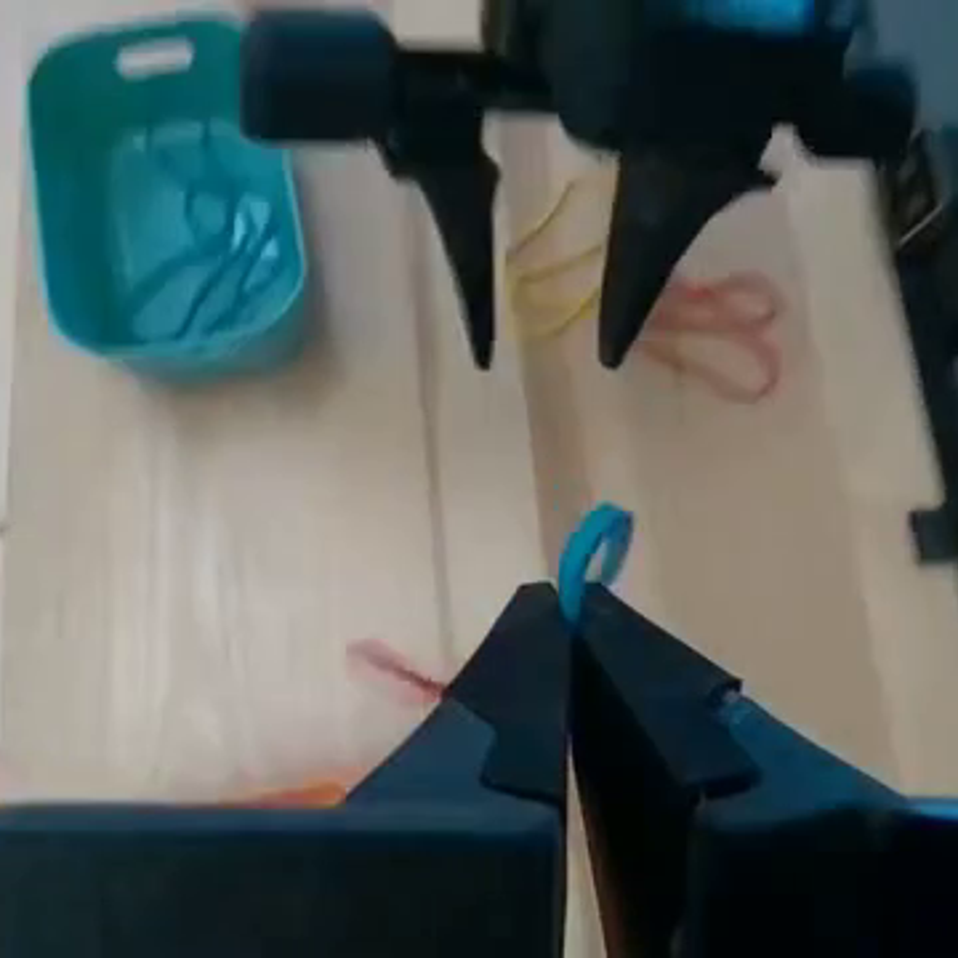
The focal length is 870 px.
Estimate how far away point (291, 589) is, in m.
0.373
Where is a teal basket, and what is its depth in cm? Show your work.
Location: (168, 222)
Edge pixels: (39, 222), (294, 184)
Size in the image = √((294 − 39)² + (222 − 184)²) = 258 px
True size ≈ 11.7 cm
Distance from the camera = focal length × true size ÷ size in the image = 870 × 11.7 ÷ 258 = 39.5 cm
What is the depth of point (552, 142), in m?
0.430
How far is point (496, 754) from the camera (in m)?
0.064
